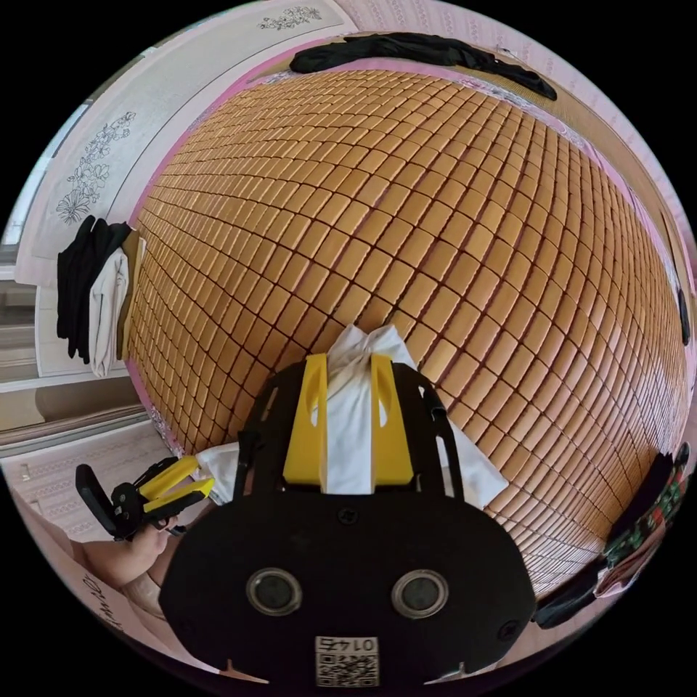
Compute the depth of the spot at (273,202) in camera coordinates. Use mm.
approximately 178 mm
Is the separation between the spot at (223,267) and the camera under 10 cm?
nope
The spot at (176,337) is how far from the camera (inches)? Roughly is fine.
approximately 9 in
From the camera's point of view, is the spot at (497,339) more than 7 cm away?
yep
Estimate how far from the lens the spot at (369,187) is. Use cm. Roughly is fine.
approximately 15 cm
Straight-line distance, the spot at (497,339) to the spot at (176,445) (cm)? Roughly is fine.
approximately 44 cm
